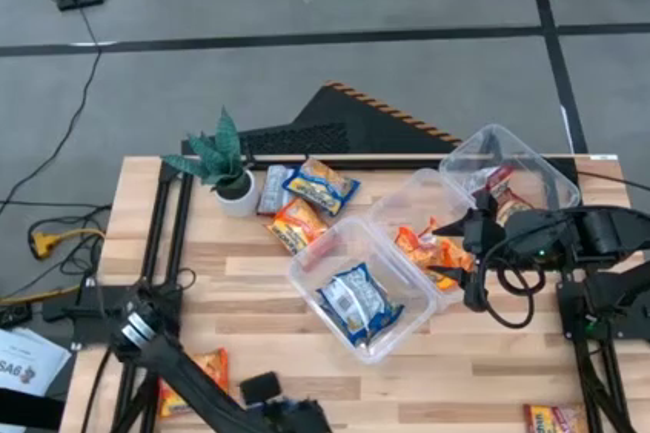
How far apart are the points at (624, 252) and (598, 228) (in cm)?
4.7
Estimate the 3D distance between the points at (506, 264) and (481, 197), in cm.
11.1
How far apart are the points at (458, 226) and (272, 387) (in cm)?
38.5
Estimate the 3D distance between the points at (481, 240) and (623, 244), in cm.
18.1
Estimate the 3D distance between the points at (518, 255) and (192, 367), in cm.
46.3
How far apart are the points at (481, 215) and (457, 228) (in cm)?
4.8
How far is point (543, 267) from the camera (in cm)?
68.8
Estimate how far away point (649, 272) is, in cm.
83.5
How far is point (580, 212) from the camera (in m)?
0.671
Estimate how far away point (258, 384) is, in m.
0.763
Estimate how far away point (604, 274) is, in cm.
89.7
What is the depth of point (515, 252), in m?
0.695
